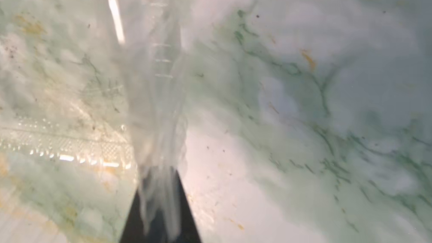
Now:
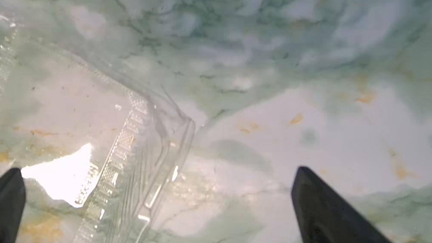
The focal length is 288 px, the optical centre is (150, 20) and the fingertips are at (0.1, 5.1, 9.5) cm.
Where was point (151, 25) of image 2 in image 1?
[350, 153]
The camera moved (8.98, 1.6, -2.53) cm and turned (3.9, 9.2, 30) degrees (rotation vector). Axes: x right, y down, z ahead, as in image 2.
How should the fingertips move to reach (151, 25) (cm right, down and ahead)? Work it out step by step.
Match in image 1: (350, 153)
Lens distortion: small
With the camera's turn undone = (350, 153) rotated by (-3.9, -9.2, -30) degrees = (332, 63)
Shift in x = 332 - 151 = 181 px
Pixels from centre = 332 - 150 = 182 px
Depth = (focal length · move right - pixels from centre · move ahead) / shift = (288 · 8.98 - 182 · (-2.53)) / 181 = (2586.24 - (-460.46)) / 181 = 3046.7 / 181 = 16.8 cm
Right of the camera = (x - centre x) · depth / focal length = (151 - 150) · 16.8 / 288 = 0.1 cm
Down from the camera = (y - centre y) · depth / focal length = (25 - 20) · 16.8 / 288 = 0.3 cm
From the fingertips = (right, down, depth) - fingertips = (0.1, 0.3, 16.8) - (0.1, 5.1, 9.5) = (0.0, -4.8, 7.3) cm
Between the fingers? no
